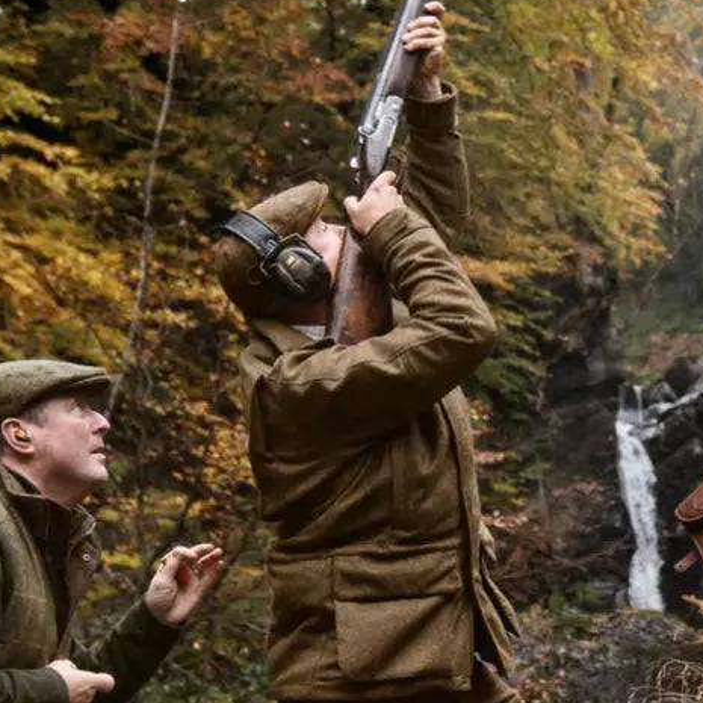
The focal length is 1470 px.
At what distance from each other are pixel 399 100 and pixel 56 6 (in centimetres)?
1015

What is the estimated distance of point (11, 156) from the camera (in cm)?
1122

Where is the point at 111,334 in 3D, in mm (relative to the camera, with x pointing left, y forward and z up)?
(1643, 10237, 110)

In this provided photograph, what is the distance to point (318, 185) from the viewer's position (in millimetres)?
3771

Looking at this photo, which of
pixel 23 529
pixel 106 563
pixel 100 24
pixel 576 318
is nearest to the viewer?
pixel 23 529

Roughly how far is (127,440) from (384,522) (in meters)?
7.08

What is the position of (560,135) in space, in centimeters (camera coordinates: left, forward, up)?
(-192, 1350, 198)

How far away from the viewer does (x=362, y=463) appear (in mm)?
3407

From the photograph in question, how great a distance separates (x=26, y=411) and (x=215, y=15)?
319 inches

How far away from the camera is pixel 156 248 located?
36.5 ft

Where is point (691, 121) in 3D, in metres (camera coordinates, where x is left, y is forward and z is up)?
(-7.69, 33.08, 5.19)

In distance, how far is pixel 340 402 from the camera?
10.8 ft

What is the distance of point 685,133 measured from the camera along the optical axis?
33075 millimetres

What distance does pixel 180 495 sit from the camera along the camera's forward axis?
10252mm

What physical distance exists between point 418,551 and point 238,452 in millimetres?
6302

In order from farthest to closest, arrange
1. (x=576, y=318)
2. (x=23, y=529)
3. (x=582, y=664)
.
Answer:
(x=576, y=318) > (x=582, y=664) > (x=23, y=529)

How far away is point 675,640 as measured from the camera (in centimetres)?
1562

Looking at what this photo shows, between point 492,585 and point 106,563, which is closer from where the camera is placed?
point 492,585

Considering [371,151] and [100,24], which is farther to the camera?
[100,24]

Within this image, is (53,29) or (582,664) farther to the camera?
(582,664)

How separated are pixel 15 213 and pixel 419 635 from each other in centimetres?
820

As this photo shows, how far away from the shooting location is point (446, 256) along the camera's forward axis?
346cm

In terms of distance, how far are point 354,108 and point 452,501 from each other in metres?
9.97
